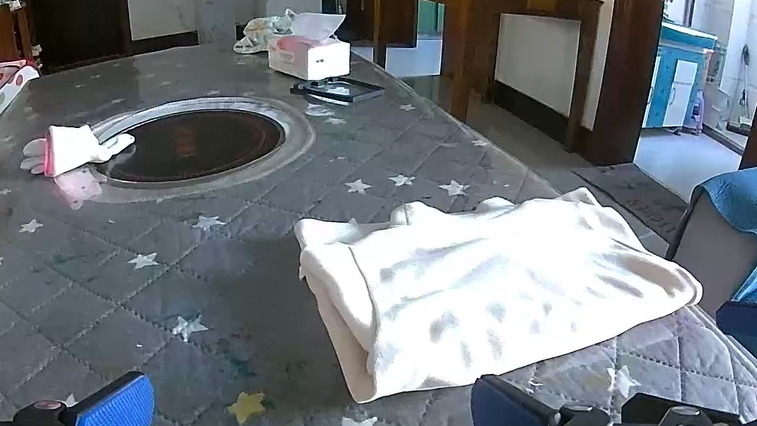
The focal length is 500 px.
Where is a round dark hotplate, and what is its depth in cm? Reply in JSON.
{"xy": [189, 145], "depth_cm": 57.1}
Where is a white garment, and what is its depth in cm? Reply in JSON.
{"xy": [430, 299], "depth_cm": 29.4}
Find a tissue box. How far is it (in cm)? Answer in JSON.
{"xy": [293, 55], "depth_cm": 75.9}
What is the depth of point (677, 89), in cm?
227.8
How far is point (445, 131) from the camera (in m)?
0.587
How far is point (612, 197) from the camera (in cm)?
183.5
